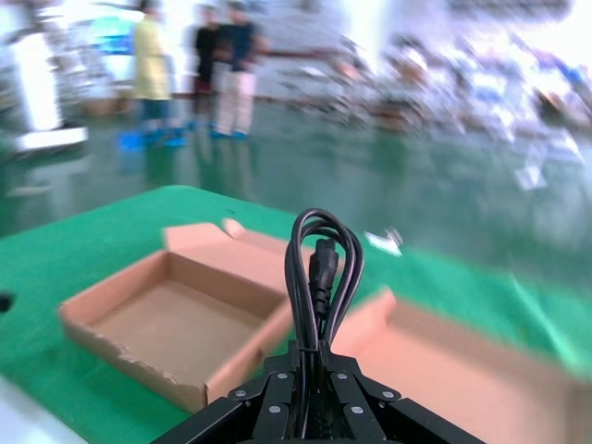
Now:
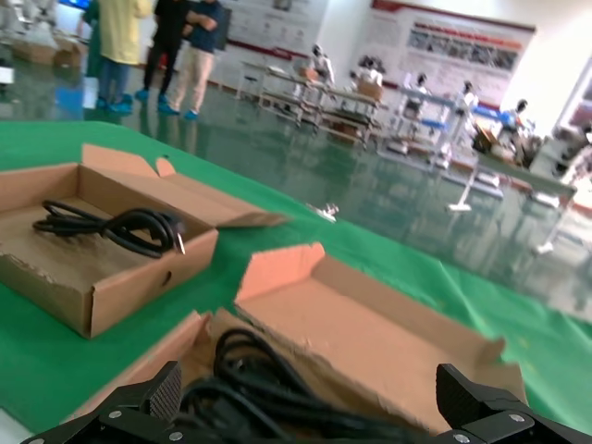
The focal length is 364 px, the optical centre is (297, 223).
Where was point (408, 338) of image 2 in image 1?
[490, 384]
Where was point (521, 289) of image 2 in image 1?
out of view
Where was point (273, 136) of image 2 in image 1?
[321, 139]
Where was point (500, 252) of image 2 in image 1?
[588, 226]
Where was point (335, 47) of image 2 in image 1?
[370, 37]
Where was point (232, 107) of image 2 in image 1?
[277, 118]
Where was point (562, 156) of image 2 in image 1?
out of view
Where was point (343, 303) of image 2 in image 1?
[420, 352]
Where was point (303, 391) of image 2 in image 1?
out of view
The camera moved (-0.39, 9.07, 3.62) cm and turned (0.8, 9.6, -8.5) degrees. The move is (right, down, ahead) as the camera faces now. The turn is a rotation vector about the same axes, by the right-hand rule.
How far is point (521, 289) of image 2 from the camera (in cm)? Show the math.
In image 1: out of view, so can't triangulate
Depth by eye ≈ 218.7 cm
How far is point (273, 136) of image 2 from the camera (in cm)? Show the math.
In image 1: (321, 139)
Lens distortion: small
Corrected for the turn = (321, 139) rotated by (-0.8, -9.6, 8.5) degrees = (272, 144)
Disparity in y = 144 - 136 = 8 px, too small to triangulate
Depth by eye ≈ 376.2 cm
